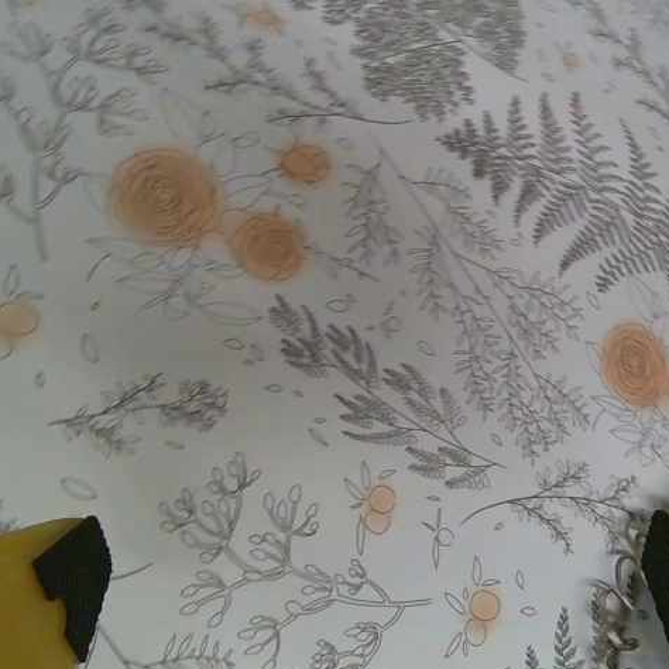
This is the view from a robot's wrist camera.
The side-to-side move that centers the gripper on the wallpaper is 1.2 cm to the left.
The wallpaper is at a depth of 21.5 cm.
